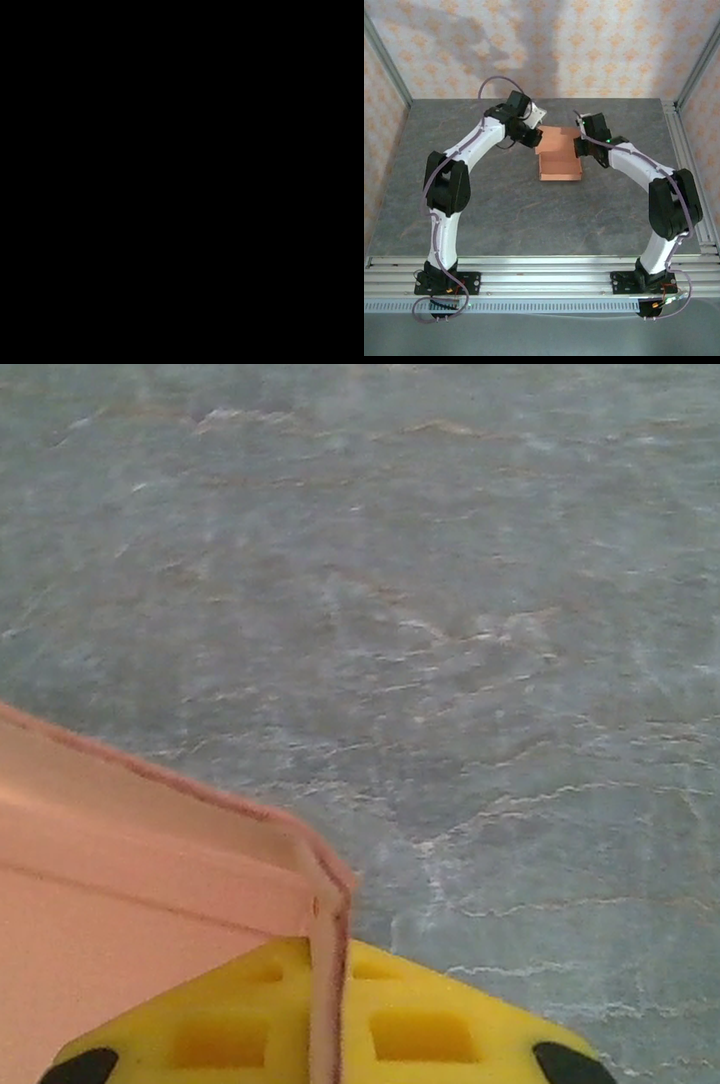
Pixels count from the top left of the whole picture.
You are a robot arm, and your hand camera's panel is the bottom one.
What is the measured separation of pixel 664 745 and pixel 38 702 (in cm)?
21.1

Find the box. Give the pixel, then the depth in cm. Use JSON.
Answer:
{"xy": [4, 947], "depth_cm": 18.7}

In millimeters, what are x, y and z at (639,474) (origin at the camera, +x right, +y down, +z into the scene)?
(107, -96, 262)

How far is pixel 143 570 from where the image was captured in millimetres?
236

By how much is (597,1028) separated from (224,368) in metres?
0.27

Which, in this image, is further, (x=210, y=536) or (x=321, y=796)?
(x=210, y=536)

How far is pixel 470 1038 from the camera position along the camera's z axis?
0.225 ft

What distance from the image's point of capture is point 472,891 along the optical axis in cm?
21.2

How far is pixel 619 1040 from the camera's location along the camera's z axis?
20.3 cm

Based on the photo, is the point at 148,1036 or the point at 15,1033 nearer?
the point at 148,1036

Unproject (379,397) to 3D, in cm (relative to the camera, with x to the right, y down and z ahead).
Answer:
(0.7, -13.0, 26.4)

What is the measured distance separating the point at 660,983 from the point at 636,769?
0.07 metres

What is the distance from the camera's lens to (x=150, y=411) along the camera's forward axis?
25.5 centimetres

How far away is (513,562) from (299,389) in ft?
0.36

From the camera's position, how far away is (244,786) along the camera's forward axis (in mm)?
216

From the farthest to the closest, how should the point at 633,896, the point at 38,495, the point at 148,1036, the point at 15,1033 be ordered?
the point at 38,495 > the point at 633,896 > the point at 15,1033 > the point at 148,1036

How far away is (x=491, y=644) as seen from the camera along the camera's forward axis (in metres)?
0.24

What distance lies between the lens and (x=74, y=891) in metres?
0.19
